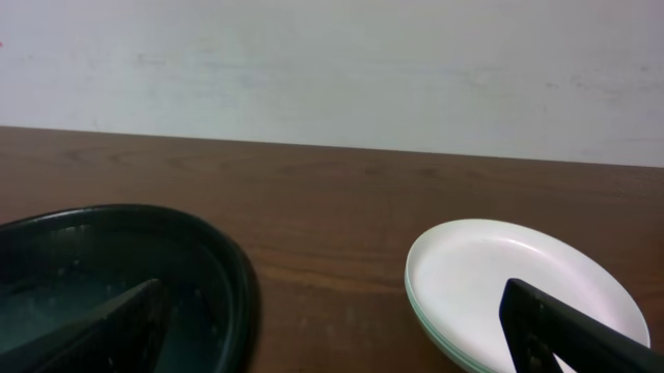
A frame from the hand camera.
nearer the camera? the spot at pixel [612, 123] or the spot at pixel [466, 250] the spot at pixel [466, 250]
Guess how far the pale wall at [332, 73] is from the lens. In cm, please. 56.5 cm
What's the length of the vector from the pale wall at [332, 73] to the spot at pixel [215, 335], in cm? 43.7 cm
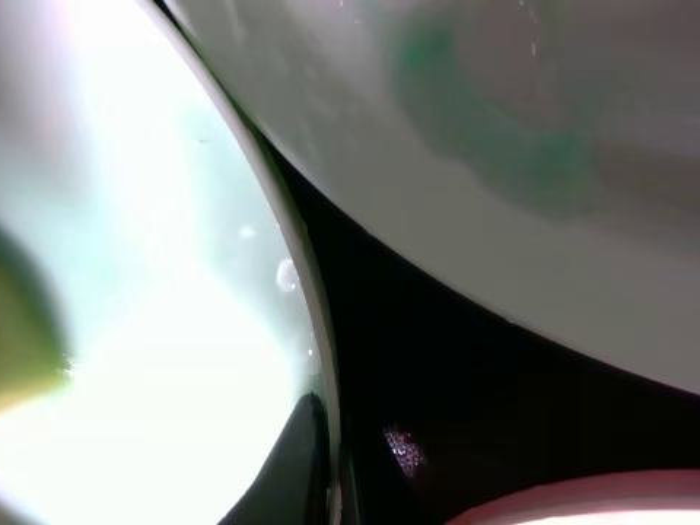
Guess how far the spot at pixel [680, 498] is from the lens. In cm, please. 8.0 cm
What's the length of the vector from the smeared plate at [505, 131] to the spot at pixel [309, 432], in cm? 5.5 cm
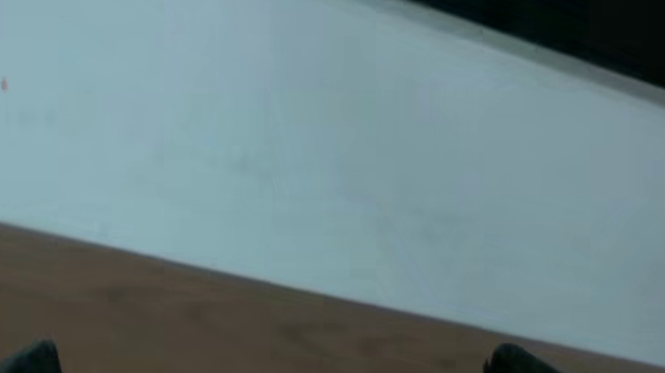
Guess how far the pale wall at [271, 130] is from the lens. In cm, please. 60.8 cm
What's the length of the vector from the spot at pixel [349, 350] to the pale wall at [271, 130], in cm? 26.0 cm
